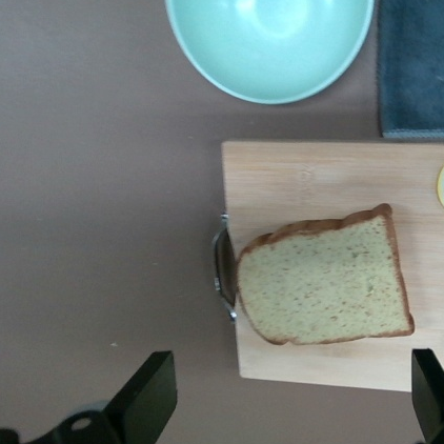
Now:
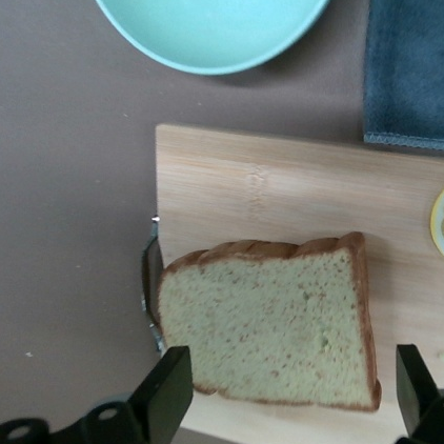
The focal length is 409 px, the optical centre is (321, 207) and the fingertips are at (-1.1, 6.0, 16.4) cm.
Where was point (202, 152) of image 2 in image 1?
[261, 158]
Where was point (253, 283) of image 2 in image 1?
[312, 251]
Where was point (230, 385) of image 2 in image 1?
[300, 333]
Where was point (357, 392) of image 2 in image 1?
[397, 322]
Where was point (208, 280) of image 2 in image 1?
[277, 254]
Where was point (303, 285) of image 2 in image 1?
[351, 247]
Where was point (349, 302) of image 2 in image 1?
[386, 255]
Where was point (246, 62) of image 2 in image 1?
[300, 94]
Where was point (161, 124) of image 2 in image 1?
[226, 141]
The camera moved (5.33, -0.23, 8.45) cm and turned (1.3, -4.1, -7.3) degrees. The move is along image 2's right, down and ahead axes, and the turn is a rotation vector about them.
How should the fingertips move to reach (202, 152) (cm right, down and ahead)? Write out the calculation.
In image 1: (261, 158)
Lens distortion: small
Without the rotation = (261, 158) rotated by (-1.3, 4.1, 7.3) degrees = (297, 162)
Shift in x = 297 - 202 = 95 px
Pixels from centre = 297 - 321 = -24 px
Depth = (focal length × move right - pixels from centre × move ahead) / shift = (409 × 5.33 - (-24) × 8.45) / 95 = (2179.97 - (-202.8)) / 95 = 2382.77 / 95 = 25.1 cm
Right of the camera = (x - centre x) × depth / focal length = (202 - 321) × 25.1 / 409 = -7.3 cm
Down from the camera = (y - centre y) × depth / focal length = (152 - 207) × 25.1 / 409 = -3.4 cm
From the fingertips = (right, down, depth) - fingertips = (-7.3, -3.4, 25.1) - (-1.1, 6.0, 16.4) = (-6.2, -9.4, 8.7) cm
If I closed now, would that point be between the fingertips? no
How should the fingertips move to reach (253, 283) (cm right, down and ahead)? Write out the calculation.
In image 1: (312, 251)
Lens distortion: small
Without the rotation = (312, 251) rotated by (-1.3, 4.1, 7.3) degrees = (335, 261)
Shift in x = 335 - 253 = 82 px
Pixels from centre = 335 - 321 = 14 px
Depth = (focal length × move right - pixels from centre × move ahead) / shift = (409 × 5.33 - 14 × 8.45) / 82 = (2179.97 - 118.3) / 82 = 2061.67 / 82 = 25.1 cm
Right of the camera = (x - centre x) × depth / focal length = (253 - 321) × 25.1 / 409 = -4.2 cm
Down from the camera = (y - centre y) × depth / focal length = (283 - 207) × 25.1 / 409 = 4.7 cm
From the fingertips = (right, down, depth) - fingertips = (-4.2, 4.7, 25.1) - (-1.1, 6.0, 16.4) = (-3.1, -1.3, 8.7) cm
If I closed now, would that point be between the fingertips? no
